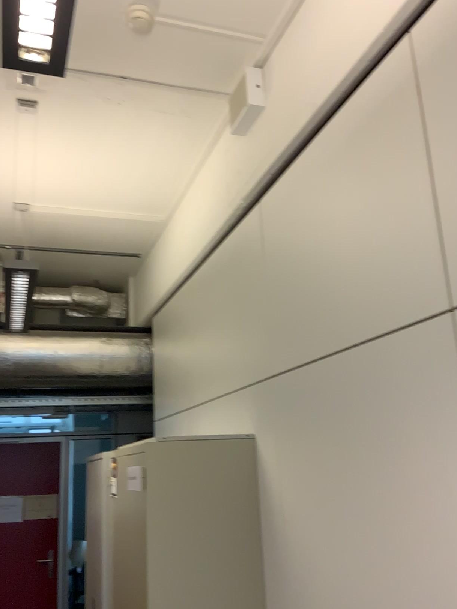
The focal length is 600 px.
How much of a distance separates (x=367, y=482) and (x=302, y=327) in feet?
2.27

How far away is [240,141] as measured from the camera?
3086 millimetres

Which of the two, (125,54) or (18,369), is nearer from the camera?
(125,54)

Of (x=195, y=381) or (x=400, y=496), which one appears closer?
(x=400, y=496)

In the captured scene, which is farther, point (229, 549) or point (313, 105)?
point (229, 549)

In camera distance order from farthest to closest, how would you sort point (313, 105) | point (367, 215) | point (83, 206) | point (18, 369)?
point (18, 369)
point (83, 206)
point (313, 105)
point (367, 215)

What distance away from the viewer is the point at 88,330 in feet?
15.4

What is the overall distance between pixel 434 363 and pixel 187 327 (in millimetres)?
2482

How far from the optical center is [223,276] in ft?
10.8

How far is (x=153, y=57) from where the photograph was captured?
8.71 ft

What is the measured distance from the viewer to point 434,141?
5.38 ft

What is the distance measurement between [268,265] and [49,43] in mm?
1587

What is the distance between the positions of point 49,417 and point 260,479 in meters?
2.52

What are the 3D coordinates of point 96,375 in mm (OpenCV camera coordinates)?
(-1064, 574, 4836)

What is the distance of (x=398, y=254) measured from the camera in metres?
1.79

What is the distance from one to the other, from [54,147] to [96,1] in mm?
1125

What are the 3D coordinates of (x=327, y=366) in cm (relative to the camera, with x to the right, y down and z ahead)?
(36, 23, 217)

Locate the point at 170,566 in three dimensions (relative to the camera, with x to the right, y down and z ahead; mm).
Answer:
(-238, 1070, 2449)

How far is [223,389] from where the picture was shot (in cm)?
326

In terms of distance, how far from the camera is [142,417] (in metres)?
4.96

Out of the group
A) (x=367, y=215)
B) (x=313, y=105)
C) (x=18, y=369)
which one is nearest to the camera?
(x=367, y=215)

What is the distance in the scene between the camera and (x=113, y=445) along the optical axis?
4920 millimetres

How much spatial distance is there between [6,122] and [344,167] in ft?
6.12
